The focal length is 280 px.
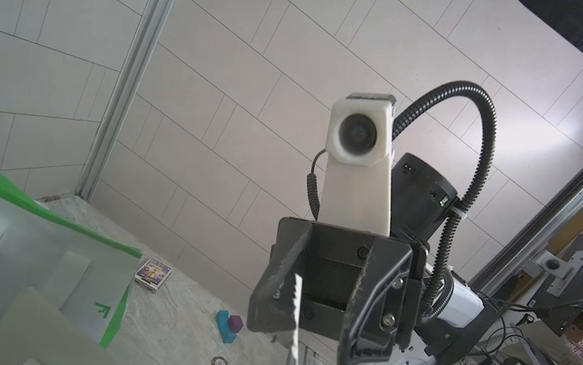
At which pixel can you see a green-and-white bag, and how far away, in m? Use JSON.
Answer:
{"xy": [36, 241], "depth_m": 0.311}

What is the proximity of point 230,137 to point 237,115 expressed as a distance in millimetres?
54

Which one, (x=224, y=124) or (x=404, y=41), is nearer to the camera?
(x=404, y=41)

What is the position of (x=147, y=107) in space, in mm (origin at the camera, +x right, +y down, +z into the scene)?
(-368, -174, 759)

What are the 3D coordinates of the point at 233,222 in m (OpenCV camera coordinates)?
(-0.158, 0.106, 0.768)

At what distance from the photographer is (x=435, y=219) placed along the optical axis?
256 mm

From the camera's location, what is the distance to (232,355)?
61.1 centimetres

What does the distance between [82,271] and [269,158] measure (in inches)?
18.72

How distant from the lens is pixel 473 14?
64.1 cm

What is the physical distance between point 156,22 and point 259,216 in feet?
1.61

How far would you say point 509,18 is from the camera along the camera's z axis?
0.63 metres

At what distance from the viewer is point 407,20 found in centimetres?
66.0

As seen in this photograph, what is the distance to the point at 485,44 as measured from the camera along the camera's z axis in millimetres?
644

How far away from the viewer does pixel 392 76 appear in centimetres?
67.6

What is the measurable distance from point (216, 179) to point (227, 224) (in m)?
0.12

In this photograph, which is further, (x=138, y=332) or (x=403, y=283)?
(x=138, y=332)

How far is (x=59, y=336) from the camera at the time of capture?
8.44 inches

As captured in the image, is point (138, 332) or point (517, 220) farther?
point (517, 220)
